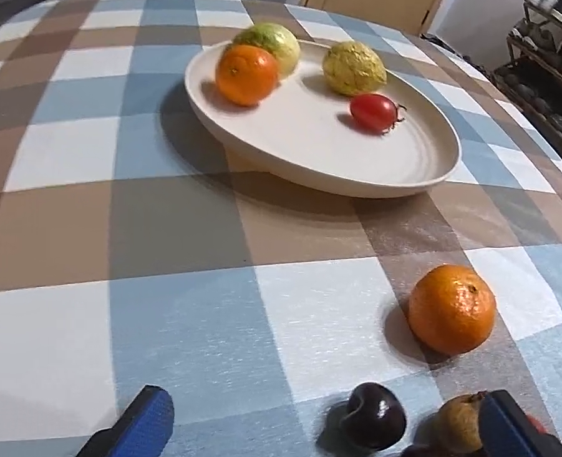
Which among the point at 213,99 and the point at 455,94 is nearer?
the point at 213,99

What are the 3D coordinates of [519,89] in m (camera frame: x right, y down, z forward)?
(1.066, -0.686, 1.446)

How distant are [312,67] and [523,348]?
0.922ft

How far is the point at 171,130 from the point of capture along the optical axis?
0.233 m

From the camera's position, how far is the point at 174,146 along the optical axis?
222 mm

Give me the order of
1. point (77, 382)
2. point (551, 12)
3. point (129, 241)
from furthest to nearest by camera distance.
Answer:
1. point (551, 12)
2. point (129, 241)
3. point (77, 382)

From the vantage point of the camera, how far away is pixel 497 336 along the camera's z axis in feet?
0.584

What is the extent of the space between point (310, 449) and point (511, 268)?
0.596 ft

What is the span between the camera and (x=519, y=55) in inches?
61.52

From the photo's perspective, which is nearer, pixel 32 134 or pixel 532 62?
pixel 32 134

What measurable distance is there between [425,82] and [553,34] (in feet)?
5.400

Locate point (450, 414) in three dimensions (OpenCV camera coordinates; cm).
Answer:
(6.4, 7.0, 12.4)

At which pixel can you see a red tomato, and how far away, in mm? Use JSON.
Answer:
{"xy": [374, 112], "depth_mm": 265}

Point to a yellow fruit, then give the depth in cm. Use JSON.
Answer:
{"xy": [352, 69], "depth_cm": 28.3}

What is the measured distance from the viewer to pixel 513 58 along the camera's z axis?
5.256 ft

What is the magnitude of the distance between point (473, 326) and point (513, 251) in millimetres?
124

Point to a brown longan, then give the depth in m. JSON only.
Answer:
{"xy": [460, 424], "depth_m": 0.119}

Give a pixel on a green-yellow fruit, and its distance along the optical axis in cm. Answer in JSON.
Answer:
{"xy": [273, 43], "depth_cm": 26.0}

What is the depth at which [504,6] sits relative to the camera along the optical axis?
175.8 cm

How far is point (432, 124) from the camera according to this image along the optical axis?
0.288 m

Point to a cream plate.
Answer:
(398, 174)

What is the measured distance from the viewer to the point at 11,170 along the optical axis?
0.183 metres
